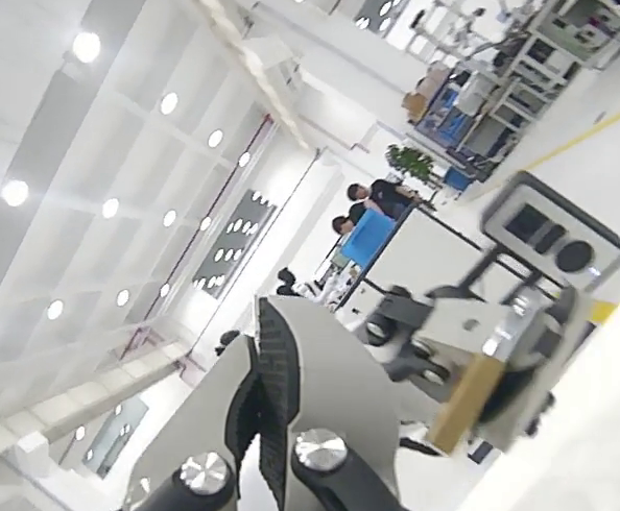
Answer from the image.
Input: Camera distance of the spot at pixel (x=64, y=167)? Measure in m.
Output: approx. 4.77 meters
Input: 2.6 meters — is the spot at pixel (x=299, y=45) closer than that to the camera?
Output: nope
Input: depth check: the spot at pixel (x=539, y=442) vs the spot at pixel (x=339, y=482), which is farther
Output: the spot at pixel (x=539, y=442)
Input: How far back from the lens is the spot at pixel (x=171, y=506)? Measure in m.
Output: approx. 0.08 meters
